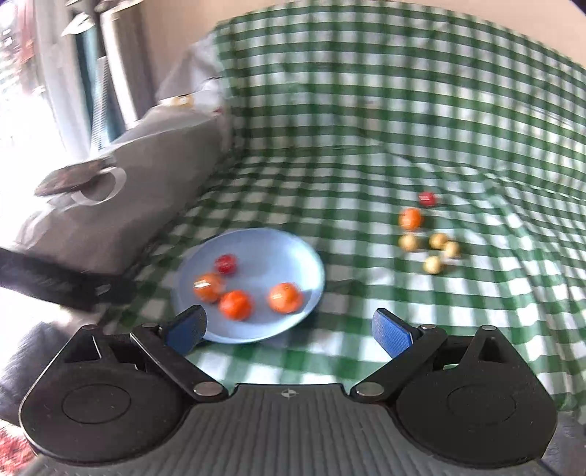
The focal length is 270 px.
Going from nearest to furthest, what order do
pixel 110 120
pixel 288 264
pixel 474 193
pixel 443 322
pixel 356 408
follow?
1. pixel 356 408
2. pixel 443 322
3. pixel 288 264
4. pixel 474 193
5. pixel 110 120

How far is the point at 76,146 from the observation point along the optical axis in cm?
82.3

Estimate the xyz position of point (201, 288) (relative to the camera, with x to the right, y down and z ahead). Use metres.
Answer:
(-0.114, 0.051, 0.331)

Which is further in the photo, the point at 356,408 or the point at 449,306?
the point at 449,306

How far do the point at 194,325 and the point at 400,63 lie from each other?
26.93 inches

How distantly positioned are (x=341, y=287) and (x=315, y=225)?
0.458 feet

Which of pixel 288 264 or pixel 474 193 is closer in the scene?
pixel 288 264

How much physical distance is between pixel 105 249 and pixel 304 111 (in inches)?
21.17

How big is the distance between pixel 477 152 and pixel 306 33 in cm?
51.9

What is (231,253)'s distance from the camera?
0.411 metres

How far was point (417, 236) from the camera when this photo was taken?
42.8 centimetres

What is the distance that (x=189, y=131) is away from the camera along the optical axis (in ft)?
1.642

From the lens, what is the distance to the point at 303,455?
3.9cm

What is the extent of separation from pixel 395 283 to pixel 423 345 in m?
0.305

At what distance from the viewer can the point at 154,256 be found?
0.426 m

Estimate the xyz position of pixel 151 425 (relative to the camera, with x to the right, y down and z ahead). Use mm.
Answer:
(-28, 36, 41)

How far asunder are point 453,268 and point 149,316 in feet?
1.470

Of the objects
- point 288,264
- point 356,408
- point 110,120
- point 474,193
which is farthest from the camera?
point 110,120

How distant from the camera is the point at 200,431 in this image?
0.141 feet

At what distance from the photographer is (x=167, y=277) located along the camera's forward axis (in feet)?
1.267

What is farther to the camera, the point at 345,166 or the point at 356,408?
the point at 345,166

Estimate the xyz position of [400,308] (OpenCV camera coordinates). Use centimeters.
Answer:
(14.1, 7.9, 33.1)

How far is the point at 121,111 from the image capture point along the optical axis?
743 millimetres
